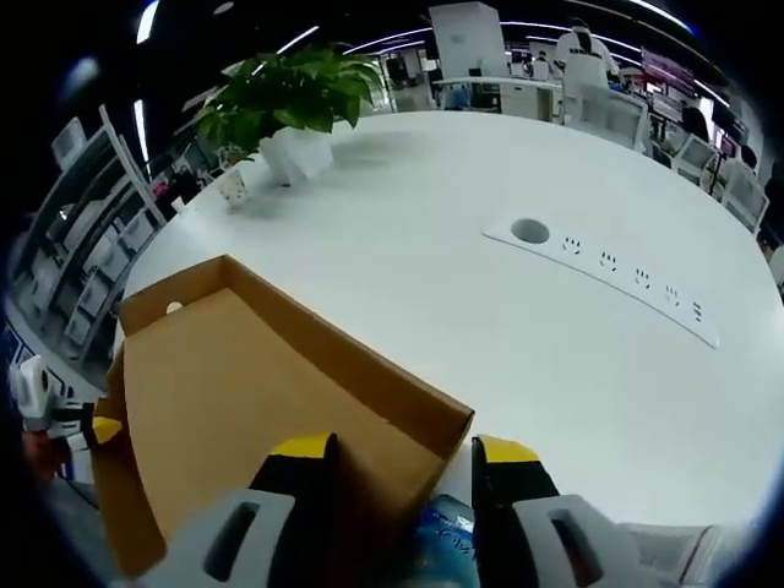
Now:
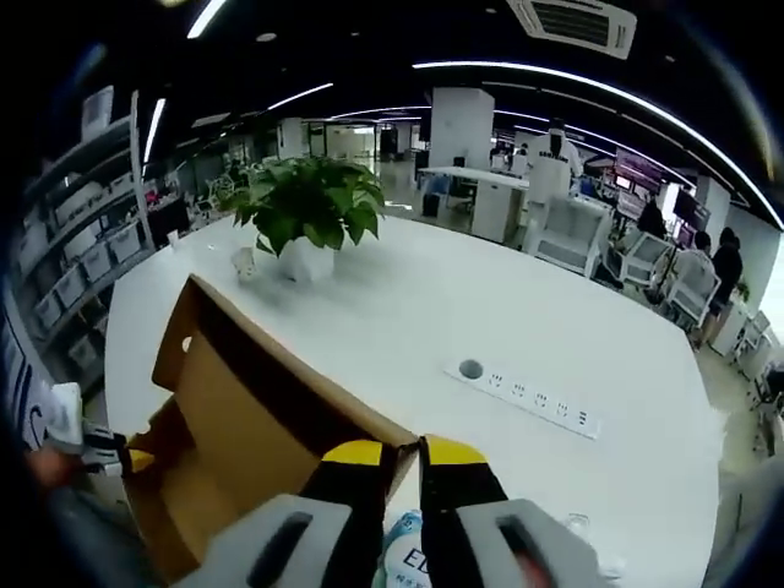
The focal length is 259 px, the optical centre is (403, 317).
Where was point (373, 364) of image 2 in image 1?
[377, 241]
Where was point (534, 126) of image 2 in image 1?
[548, 35]
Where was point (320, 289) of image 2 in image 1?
[320, 183]
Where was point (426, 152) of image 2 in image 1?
[439, 70]
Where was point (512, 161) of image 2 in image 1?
[532, 68]
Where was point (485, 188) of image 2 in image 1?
[509, 91]
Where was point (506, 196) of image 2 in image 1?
[533, 98]
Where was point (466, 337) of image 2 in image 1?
[514, 195]
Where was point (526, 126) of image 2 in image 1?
[538, 36]
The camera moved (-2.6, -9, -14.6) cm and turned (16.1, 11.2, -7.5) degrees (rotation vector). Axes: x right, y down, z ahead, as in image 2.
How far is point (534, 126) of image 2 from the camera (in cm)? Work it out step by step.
Same point in image 1: (548, 35)
Lens distortion: too large to triangulate
Depth by eye ≈ 405.7 cm
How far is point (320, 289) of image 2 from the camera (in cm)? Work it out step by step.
Same point in image 1: (320, 183)
Lens distortion: too large to triangulate
Depth by eye ≈ 58.8 cm
